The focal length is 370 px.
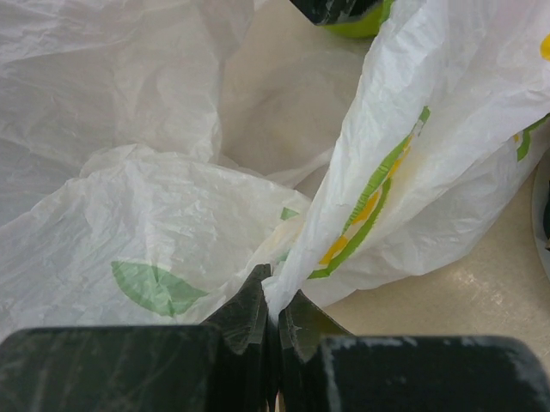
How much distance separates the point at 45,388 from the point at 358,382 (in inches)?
1.01

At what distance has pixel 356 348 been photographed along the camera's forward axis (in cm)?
3.2

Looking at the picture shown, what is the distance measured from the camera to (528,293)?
0.20 meters

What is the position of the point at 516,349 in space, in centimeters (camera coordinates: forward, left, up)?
(3.3, -2.2, -1.3)

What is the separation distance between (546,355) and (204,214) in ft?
0.64

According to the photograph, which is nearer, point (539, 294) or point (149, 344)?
point (149, 344)

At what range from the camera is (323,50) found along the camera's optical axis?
29.2cm

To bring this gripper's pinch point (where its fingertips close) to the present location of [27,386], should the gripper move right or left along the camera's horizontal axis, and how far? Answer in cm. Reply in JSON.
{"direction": "left", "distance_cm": 1.9}

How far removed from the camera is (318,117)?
28.0cm

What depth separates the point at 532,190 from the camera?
0.21 m

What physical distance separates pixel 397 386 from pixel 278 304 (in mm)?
68

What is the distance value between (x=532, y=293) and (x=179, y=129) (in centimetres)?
23.9

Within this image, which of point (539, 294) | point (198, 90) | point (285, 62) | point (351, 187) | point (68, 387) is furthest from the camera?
point (285, 62)

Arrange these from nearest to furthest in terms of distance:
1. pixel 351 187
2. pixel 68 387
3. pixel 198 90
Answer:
pixel 68 387 → pixel 351 187 → pixel 198 90

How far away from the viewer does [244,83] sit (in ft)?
1.03

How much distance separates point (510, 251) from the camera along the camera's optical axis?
0.21m

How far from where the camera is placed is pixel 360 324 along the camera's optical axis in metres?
0.23

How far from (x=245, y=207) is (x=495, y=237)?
5.85 inches

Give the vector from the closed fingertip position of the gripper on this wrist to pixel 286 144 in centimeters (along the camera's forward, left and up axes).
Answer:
(13.7, -1.0, 7.5)

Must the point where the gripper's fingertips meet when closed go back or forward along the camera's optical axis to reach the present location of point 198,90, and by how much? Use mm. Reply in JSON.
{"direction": "forward", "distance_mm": 108}

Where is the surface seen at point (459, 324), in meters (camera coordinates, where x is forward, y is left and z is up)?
(0.213, -0.107, -0.068)

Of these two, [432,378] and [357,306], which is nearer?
[432,378]

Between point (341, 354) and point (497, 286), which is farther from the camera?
point (497, 286)

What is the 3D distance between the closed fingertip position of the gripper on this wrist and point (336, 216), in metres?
0.06

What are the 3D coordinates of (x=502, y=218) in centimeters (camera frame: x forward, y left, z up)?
(21.8, -13.5, -0.7)

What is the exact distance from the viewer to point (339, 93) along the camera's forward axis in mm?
277

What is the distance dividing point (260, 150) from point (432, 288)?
0.518 ft
